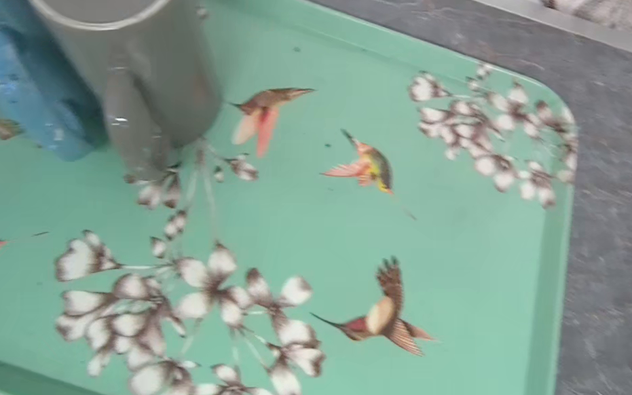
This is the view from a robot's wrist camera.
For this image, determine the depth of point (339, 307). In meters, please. Around 0.301 meters.
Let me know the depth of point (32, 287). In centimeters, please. The depth is 30.0 centimeters.
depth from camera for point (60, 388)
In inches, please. Around 11.1 inches.
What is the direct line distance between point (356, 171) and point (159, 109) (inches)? Looks like 5.4 inches.
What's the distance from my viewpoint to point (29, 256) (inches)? It's 12.1 inches away.
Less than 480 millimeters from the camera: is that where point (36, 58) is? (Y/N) Y
